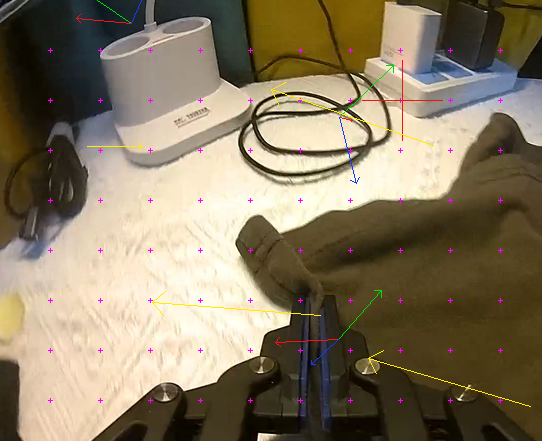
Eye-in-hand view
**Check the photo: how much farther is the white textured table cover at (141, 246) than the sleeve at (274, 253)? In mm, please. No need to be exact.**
28

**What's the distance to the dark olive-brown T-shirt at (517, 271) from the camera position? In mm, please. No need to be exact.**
99

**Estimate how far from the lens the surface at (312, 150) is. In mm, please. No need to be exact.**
195

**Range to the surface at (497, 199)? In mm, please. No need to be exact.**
116

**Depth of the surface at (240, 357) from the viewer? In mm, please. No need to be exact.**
115

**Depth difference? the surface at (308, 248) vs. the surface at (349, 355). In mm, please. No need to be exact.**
48

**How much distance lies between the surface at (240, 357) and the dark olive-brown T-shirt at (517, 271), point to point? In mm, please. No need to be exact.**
124

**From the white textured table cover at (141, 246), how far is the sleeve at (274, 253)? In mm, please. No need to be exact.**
78

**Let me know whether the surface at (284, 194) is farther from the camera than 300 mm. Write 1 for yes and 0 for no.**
0

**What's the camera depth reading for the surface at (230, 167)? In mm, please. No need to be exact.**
191

